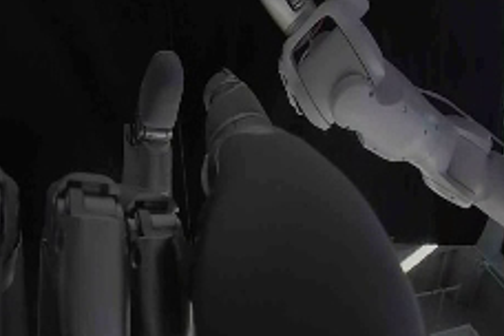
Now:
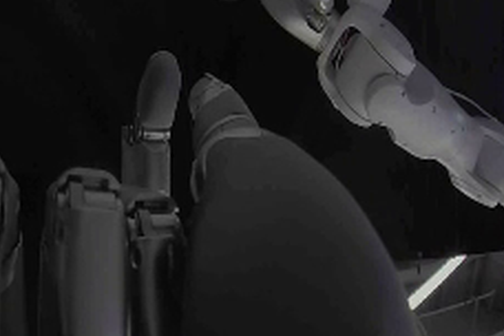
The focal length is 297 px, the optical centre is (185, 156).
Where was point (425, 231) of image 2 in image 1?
[398, 214]
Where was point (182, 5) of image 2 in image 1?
out of view
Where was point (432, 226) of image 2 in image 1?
[405, 210]
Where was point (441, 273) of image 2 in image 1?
[410, 258]
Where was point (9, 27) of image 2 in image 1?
out of view
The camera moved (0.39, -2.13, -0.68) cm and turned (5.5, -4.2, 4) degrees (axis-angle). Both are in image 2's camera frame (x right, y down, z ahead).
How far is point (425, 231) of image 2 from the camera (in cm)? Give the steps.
In image 1: (398, 214)
Lens distortion: too large to triangulate
Depth ~ 108.0 cm
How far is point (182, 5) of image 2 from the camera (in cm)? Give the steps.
In image 1: out of view, so can't triangulate
Depth ~ 63.9 cm
